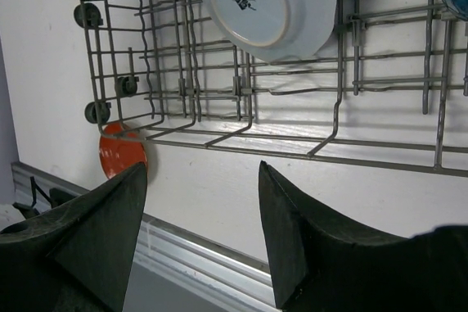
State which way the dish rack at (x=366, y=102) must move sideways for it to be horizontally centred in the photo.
left
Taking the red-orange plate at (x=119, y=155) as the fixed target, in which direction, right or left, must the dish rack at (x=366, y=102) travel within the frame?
left
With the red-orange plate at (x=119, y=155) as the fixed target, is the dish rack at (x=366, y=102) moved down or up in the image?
down
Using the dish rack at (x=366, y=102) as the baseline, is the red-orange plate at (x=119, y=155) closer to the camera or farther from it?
farther
